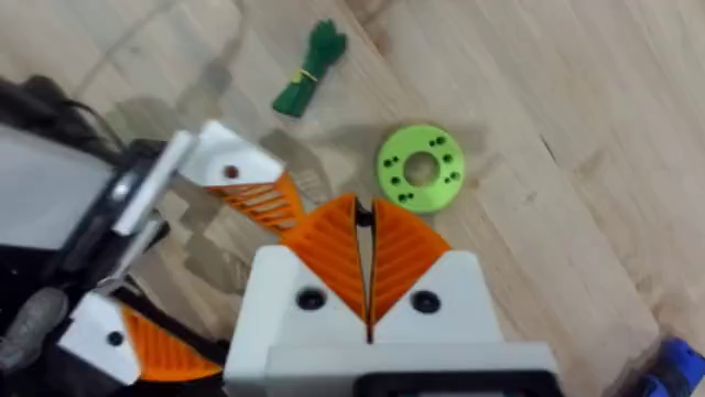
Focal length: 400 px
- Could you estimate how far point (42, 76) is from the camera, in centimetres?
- Approximately 40.6 centimetres.
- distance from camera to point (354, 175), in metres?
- Approximately 0.426 metres.
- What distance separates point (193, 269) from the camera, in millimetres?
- Approximately 443 millimetres.
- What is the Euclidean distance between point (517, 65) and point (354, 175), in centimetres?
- Approximately 20.1 centimetres.
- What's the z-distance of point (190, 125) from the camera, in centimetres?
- Approximately 41.5 centimetres.
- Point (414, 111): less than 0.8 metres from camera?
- Yes.
